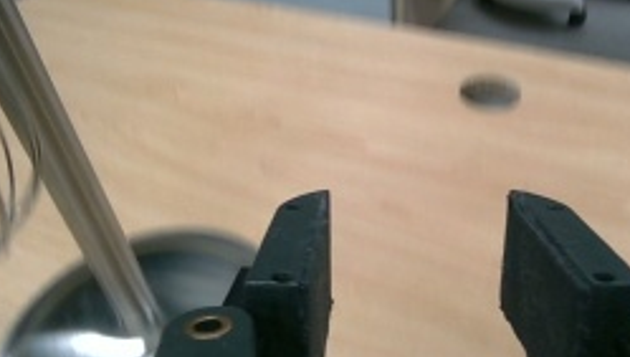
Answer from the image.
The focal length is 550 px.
> please estimate depth for the surface at (107, 236)
Reply in plain English.
Estimated at 243 mm.
> Which is the more faraway one, the surface at (289, 82) or the surface at (327, 175)? Reply in plain English.
It would be the surface at (289, 82).
> Out of the surface at (221, 251) and the surface at (540, 137), which is closer in? Reply in plain English.
The surface at (221, 251) is in front.
> Report the depth value at the surface at (484, 196). Reply in plain English.
About 336 mm from the camera.
> I'd like to know the distance between the surface at (540, 137) and the surface at (74, 294). Reply in plain English.
They're about 307 mm apart.
> Depth estimate for the surface at (74, 294), please. Reply in plain English.
The depth is 294 mm.
